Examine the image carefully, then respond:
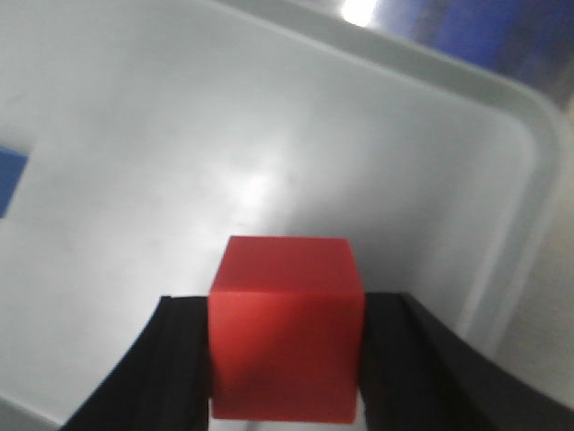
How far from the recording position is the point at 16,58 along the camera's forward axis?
234mm

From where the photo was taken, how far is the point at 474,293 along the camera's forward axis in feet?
0.749

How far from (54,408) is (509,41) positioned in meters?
0.293

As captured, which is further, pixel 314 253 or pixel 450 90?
pixel 450 90

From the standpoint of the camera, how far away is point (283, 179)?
231 millimetres

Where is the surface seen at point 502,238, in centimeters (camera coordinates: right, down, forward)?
(10.6, 1.1, 22.8)

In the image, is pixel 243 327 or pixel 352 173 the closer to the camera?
pixel 243 327

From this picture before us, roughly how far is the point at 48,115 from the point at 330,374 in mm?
203

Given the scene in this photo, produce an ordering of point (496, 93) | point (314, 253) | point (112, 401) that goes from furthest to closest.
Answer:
point (496, 93), point (314, 253), point (112, 401)

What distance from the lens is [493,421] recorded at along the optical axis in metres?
0.066

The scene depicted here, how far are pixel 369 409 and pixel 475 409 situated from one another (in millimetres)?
35

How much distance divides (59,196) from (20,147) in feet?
0.104

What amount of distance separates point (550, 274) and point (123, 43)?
24.3cm

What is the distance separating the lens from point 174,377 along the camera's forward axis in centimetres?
8.6

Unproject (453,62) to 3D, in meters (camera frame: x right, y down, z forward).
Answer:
(0.077, -0.071, 0.213)

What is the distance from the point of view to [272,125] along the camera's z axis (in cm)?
23.1

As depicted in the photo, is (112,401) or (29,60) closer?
(112,401)

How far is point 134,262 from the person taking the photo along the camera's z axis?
0.234m

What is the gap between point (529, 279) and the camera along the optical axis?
9.02 inches

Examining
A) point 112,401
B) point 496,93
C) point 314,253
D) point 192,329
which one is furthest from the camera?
point 496,93

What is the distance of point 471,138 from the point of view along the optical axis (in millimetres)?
228

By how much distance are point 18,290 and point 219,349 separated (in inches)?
7.12

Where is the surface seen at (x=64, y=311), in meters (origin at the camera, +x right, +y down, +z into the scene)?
(-0.113, 0.049, 0.236)
